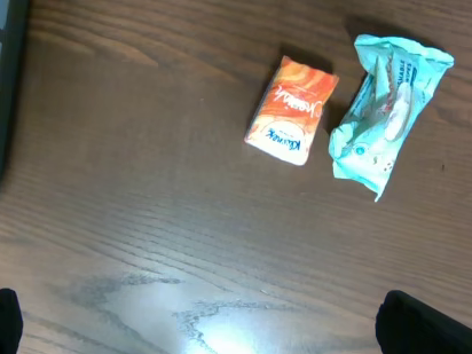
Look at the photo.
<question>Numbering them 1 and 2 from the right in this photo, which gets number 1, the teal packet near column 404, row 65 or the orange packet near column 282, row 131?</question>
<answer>The teal packet.</answer>
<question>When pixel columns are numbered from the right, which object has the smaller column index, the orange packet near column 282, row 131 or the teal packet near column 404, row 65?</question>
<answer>The teal packet.</answer>
